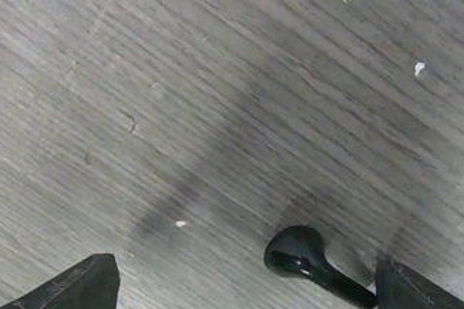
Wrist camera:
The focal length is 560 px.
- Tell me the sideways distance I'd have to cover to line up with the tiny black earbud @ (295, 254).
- right 13 mm
